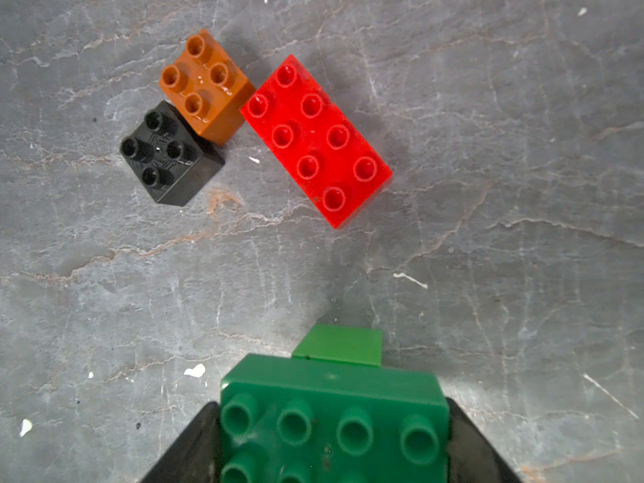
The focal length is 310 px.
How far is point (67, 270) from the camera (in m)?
0.17
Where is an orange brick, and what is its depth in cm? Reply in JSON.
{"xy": [204, 84], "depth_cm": 13.5}
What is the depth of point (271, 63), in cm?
14.9
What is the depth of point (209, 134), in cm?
14.0
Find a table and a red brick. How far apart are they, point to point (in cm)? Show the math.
Table: pixel (563, 252), depth ≈ 12.7 cm
Red brick: pixel (317, 139), depth ≈ 12.6 cm
Gap across the image ≈ 11.0 cm
Depth gap = 12.7 - 12.6 = 0.1 cm
Distance = √(gap across the image² + depth gap²) = √(11.0² + 0.1²) = 11.0 cm
